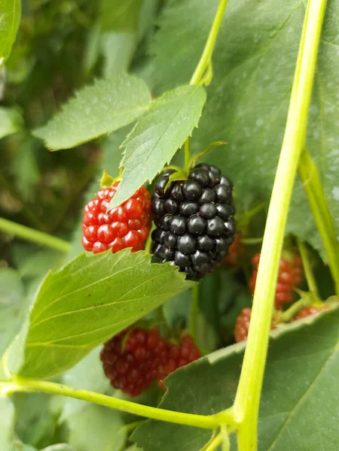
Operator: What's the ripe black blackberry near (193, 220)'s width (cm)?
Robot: roughly 1.9 centimetres
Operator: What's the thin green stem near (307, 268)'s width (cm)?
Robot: roughly 0.2 centimetres
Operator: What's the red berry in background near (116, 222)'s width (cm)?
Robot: roughly 1.7 centimetres
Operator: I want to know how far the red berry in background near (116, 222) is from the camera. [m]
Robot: roughly 0.169 metres
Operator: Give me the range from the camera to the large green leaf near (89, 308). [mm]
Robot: roughly 157 millimetres
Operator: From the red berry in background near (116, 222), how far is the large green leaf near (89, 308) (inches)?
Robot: roughly 0.9 inches
